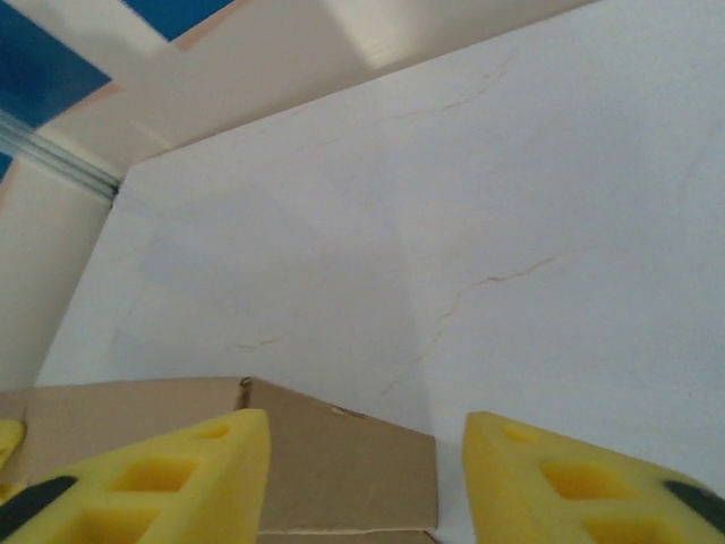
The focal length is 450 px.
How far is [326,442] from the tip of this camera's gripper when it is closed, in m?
0.099

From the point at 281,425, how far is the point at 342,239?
24.6 cm

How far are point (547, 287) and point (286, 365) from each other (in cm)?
21.5

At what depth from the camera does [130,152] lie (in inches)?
28.18

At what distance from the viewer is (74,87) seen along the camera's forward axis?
588mm

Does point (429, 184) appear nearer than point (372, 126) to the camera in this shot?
Yes

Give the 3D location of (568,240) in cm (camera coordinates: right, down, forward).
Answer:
(13.1, -2.0, 28.0)

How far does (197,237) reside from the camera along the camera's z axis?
0.540m

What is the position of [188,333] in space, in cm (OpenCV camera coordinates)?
(-18.2, 6.5, 47.1)

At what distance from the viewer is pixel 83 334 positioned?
0.611 meters

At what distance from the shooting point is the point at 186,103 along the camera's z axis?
0.579 metres

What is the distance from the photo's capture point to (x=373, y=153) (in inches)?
16.46

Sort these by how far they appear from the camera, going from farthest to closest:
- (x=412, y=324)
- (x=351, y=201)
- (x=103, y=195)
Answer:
(x=103, y=195) → (x=351, y=201) → (x=412, y=324)

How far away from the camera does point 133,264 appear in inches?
23.94

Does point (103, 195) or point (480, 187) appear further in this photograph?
point (103, 195)

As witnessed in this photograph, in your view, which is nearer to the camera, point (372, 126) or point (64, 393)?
point (64, 393)

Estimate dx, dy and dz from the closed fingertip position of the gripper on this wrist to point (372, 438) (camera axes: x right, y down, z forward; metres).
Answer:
(0.004, 0.047, 0.122)

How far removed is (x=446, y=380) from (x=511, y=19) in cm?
31.9

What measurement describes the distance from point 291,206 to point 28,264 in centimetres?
53.4

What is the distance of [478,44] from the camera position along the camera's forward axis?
15.61 inches

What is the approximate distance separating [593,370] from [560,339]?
0.024 meters

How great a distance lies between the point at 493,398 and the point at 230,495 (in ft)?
0.741

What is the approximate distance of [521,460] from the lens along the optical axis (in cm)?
6.9

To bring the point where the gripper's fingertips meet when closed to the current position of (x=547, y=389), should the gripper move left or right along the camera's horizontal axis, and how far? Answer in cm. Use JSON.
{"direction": "right", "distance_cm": 10.6}

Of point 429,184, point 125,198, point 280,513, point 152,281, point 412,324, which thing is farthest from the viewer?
point 125,198

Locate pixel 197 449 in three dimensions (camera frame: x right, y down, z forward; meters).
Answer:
(-0.027, 0.029, 0.073)

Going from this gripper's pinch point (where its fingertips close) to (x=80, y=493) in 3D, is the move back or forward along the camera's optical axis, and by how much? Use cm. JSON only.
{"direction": "back", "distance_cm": 3.4}
